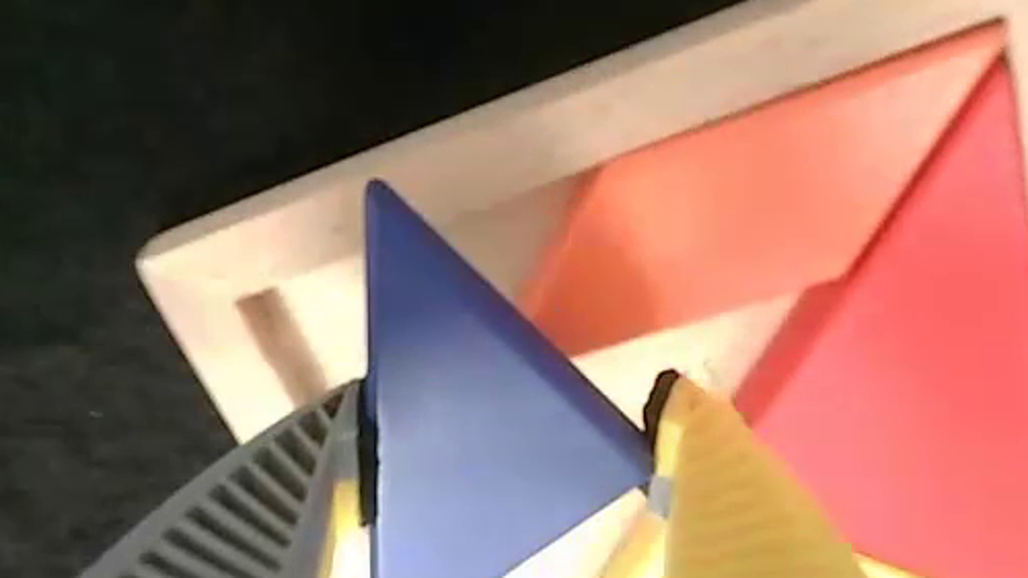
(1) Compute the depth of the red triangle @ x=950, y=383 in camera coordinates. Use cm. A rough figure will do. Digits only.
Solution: 13
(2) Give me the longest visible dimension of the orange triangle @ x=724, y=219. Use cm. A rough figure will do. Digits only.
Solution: 5
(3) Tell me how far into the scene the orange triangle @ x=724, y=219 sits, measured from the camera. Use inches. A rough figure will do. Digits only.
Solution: 5
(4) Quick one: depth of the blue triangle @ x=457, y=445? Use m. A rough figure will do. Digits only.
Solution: 0.11
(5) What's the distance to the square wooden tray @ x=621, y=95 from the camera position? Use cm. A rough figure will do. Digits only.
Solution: 11
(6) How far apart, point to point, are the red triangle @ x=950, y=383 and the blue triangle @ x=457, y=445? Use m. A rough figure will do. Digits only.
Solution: 0.07
